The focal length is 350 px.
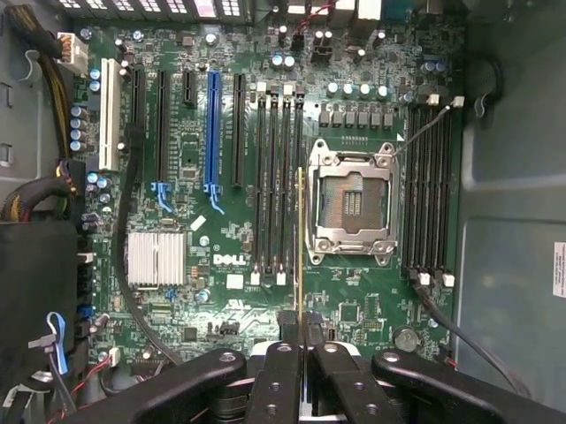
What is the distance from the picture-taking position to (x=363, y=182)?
0.287 m

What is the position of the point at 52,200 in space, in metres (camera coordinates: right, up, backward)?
(-0.167, 0.012, -0.251)

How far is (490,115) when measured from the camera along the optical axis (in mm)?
262

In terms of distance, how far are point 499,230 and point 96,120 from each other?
31.9 cm

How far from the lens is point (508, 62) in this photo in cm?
24.0

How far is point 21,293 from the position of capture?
20.3 centimetres

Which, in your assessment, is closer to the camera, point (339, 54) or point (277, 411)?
point (277, 411)

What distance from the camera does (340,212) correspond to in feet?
0.942

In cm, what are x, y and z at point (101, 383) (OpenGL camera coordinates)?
(-15.0, -14.0, -28.7)

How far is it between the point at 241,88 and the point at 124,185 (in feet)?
0.396

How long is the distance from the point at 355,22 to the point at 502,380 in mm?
279

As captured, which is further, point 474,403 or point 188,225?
point 188,225

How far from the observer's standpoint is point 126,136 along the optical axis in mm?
258

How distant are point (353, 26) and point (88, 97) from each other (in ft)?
0.714

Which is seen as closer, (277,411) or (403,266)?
(277,411)

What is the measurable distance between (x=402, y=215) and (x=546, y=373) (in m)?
0.140

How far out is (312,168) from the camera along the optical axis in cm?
28.6

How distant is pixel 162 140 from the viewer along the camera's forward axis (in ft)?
0.907

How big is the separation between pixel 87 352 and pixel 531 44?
395 millimetres

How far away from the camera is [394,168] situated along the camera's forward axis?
288 millimetres

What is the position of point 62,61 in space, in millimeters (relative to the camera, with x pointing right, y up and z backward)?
(-164, 116, -256)
